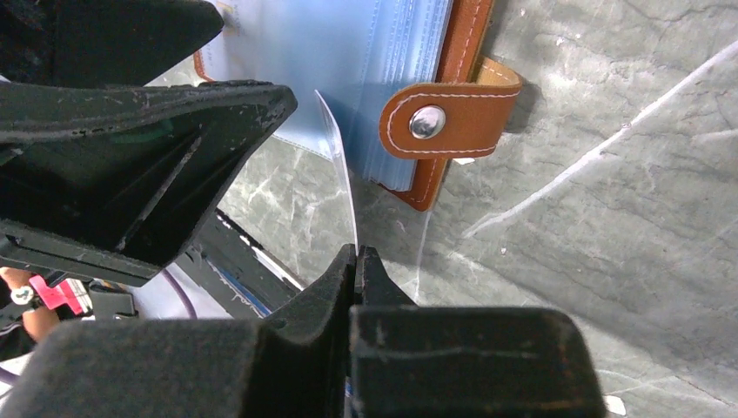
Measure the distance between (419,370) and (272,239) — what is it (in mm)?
230

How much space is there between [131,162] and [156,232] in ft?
0.10

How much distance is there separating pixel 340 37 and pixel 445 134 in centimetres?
6.2

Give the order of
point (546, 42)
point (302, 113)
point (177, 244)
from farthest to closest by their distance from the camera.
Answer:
1. point (302, 113)
2. point (177, 244)
3. point (546, 42)

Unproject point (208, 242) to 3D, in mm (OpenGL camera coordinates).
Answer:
(-140, -29, -314)

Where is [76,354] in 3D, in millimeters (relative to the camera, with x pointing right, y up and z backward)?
(-25, -12, -31)

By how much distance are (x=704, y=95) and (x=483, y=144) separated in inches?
2.00

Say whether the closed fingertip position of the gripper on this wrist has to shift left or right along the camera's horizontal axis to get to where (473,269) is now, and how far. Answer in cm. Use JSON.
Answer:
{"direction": "right", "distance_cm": 4.5}

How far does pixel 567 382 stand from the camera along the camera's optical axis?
0.097 ft

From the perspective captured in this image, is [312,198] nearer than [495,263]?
No

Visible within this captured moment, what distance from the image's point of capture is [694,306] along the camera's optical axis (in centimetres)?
10.7

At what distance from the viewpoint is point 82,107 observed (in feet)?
0.30

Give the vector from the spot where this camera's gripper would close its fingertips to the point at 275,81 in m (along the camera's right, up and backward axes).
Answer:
(-0.038, 0.074, -0.017)

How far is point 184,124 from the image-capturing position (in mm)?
116

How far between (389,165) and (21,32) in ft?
0.44

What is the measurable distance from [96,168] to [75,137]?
0.82 inches

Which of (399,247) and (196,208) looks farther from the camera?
(399,247)

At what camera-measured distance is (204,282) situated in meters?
0.36

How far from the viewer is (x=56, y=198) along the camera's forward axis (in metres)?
0.10

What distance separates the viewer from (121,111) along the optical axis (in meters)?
0.10

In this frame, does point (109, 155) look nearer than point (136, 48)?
Yes

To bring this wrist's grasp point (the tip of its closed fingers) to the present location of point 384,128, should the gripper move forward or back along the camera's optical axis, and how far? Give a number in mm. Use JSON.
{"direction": "back", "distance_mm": 52}

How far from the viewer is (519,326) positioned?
3.3 cm

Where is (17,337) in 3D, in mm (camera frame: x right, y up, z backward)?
(-1030, -374, -1077)

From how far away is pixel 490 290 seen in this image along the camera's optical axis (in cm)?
15.1

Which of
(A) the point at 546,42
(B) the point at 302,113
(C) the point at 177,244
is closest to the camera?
(A) the point at 546,42

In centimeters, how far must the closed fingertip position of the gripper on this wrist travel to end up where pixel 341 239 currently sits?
5.2
